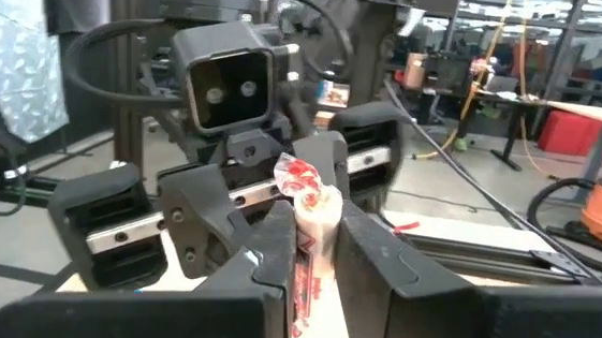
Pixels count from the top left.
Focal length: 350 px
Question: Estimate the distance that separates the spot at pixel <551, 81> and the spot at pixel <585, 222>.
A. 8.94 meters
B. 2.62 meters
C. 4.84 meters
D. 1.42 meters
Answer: B.

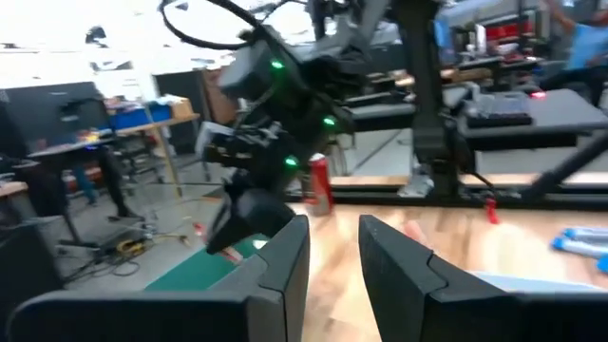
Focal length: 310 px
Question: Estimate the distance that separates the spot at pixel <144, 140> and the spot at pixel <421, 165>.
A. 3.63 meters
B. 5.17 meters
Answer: B.

